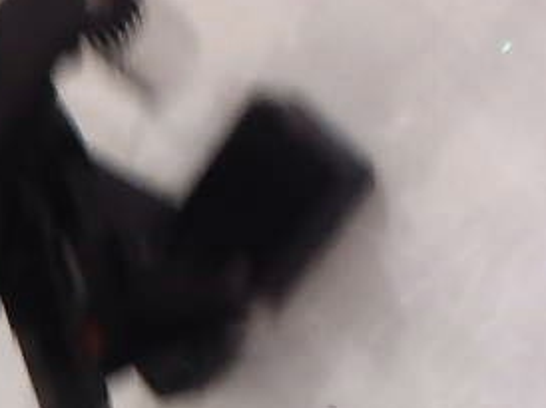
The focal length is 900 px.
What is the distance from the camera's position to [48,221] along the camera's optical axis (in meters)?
0.271

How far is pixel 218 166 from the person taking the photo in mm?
340

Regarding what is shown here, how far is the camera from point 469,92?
12.49 inches

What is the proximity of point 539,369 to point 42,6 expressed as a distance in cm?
19.6

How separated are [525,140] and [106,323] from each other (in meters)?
0.150

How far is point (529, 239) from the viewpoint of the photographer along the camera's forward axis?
1.010 feet

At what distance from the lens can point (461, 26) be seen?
0.318m

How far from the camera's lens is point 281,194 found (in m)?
0.329

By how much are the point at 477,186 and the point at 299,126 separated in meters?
0.065

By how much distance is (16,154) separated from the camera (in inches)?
10.54

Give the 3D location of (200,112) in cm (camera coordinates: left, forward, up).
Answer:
(3.0, 37.7, 3.8)

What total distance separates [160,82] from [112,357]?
5.86 inches

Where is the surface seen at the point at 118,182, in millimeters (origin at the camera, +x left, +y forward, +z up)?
(55, 320, 8)

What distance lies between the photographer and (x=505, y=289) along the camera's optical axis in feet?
1.026

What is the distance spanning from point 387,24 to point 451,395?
135mm

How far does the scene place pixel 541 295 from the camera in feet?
1.005

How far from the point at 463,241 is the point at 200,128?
0.121 m

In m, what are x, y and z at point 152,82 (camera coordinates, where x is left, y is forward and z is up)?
(0.051, 0.389, 0.051)
